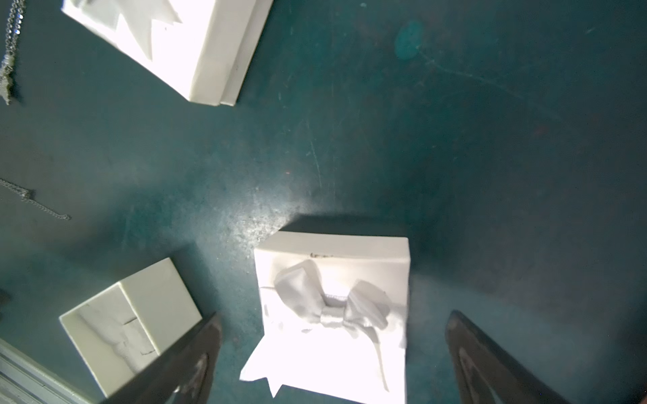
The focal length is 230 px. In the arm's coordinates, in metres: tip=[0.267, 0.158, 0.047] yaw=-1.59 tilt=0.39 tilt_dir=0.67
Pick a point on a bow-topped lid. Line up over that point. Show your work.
Bow-topped lid: at (350, 357)
Going straight down, the gripper lands at: (336, 310)
Offset right in the image ≈ 0.006 m
Offset up in the image ≈ -0.024 m
Image right, in the arm's axes = (cos(yaw), sin(yaw)) = (cos(-1.59), sin(-1.59)) = (-0.019, -1.000)
Image up, in the arm's axes = (-sin(yaw), cos(yaw)) = (1.000, -0.019)
Move = offset right × image right + offset up × image up = 0.006 × (-0.019, -1.000) + (-0.024) × (1.000, -0.019) = (-0.024, -0.006) m
Goal = tip + move = (0.267, 0.158) + (-0.024, -0.006) = (0.243, 0.152) m
Distance to move = √((-0.024)² + (-0.006)²) = 0.025 m
Lined up already (within 0.02 m)? 0.025 ≥ 0.02, so no
